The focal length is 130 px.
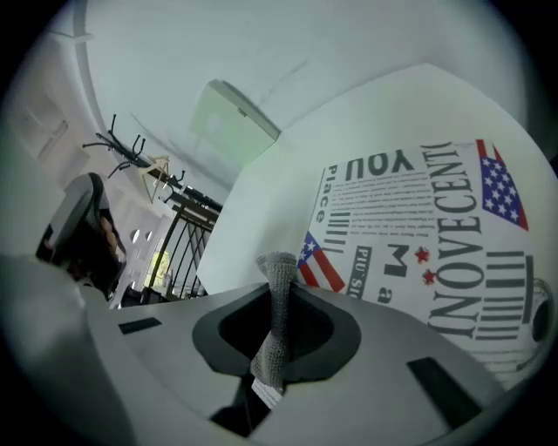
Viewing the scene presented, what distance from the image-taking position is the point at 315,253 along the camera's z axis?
10.8 cm

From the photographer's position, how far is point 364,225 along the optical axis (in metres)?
0.088

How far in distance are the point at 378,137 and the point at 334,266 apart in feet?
0.633

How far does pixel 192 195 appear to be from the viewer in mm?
785

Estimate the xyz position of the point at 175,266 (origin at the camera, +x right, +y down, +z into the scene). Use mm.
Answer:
(-2618, 1149, 2718)

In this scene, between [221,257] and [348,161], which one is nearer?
[348,161]

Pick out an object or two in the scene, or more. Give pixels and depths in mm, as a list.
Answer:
- grey cloth (278, 322): 87 mm

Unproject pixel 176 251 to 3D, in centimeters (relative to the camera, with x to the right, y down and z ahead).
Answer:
(-260.7, 78.1, 279.4)

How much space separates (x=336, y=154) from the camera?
0.194m

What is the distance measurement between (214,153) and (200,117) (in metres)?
0.316

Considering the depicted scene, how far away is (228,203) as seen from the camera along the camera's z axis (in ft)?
1.673

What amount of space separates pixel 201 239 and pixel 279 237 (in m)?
3.458

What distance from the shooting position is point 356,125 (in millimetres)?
188

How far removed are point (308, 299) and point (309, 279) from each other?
2.7 centimetres

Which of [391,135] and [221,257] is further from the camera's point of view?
[221,257]

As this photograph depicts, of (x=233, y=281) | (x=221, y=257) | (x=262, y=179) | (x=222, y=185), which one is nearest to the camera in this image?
(x=233, y=281)

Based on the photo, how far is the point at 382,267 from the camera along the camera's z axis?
0.221ft

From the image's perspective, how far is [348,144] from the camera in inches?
7.28
